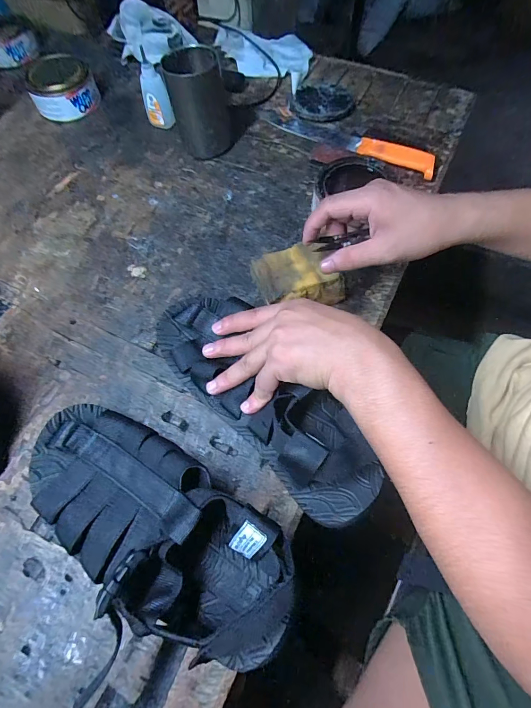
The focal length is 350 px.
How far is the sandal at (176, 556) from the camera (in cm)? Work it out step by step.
Opposite edges: (55, 414), (267, 662)
Actual span parallel to the image plane ≈ 26.9 cm
Span in pixels = √((267 − 55)² + (662 − 414)²) = 326 px
Depth = focal length × actual span / span in pixels = 350 × 26.9 / 326 = 28.9 cm
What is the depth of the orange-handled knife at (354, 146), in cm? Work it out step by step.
Opposite edges: (275, 115), (434, 170)
Actual span parallel to the image plane ≈ 25.4 cm
Span in pixels = √((434 − 275)² + (170 − 115)²) = 168 px
Depth = focal length × actual span / span in pixels = 350 × 25.4 / 168 = 52.9 cm
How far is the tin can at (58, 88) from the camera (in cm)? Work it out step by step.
Opposite edges: (26, 88), (98, 88)
Actual span parallel to the image plane ≈ 11.3 cm
Span in pixels = 98 − 26 = 72 px
Depth = focal length × actual span / span in pixels = 350 × 11.3 / 72 = 54.9 cm
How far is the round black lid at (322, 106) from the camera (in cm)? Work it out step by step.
Opposite edges: (289, 103), (355, 103)
Actual span parallel to the image plane ≈ 10.4 cm
Span in pixels = 355 − 289 = 66 px
Depth = focal length × actual span / span in pixels = 350 × 10.4 / 66 = 55.2 cm
